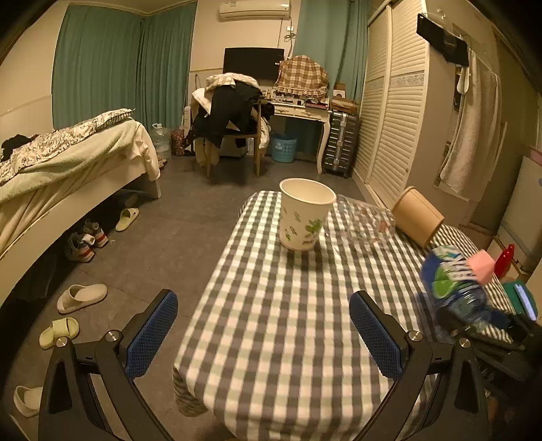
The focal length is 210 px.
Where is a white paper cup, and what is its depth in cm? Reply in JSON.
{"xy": [305, 214], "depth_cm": 23.8}
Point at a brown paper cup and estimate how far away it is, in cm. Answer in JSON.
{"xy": [418, 217], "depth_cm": 28.2}
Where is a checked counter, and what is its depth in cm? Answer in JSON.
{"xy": [288, 322], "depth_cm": 18.8}
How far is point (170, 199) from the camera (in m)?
1.42
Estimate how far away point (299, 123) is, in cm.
218.1
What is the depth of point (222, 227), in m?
1.20
